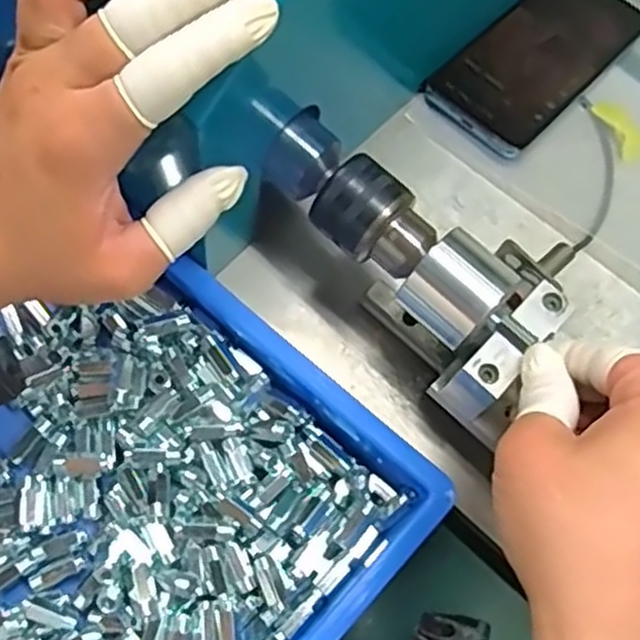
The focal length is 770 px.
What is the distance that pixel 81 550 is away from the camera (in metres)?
0.374

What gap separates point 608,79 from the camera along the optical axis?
50.2cm

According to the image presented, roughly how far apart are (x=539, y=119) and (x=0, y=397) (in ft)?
1.109

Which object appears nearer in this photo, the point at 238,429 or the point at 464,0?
the point at 238,429

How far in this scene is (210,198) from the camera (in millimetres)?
309

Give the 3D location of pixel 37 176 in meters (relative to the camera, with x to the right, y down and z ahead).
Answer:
(-0.102, -0.052, 0.278)

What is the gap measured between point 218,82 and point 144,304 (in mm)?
162

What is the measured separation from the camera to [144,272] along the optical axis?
30.7 centimetres

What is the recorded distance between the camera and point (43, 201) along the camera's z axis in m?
0.284

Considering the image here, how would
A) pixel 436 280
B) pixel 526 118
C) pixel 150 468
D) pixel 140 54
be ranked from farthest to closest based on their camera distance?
pixel 526 118 → pixel 150 468 → pixel 436 280 → pixel 140 54

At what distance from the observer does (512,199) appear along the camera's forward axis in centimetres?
45.9

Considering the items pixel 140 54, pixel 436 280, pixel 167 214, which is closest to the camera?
pixel 140 54

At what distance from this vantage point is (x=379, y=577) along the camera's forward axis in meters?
0.356

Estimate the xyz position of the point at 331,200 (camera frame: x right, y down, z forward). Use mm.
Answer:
(5, -53, 352)

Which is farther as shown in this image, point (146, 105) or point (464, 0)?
point (464, 0)

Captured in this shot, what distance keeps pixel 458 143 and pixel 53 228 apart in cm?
26.3

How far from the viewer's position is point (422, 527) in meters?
0.366

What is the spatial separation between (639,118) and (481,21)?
11.5 centimetres

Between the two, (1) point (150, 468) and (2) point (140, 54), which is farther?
(1) point (150, 468)

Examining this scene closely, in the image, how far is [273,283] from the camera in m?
0.427

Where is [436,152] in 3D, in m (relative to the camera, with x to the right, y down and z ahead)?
(0.068, -0.099, 0.467)

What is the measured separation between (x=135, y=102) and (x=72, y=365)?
7.00 inches

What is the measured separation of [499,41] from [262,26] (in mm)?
263
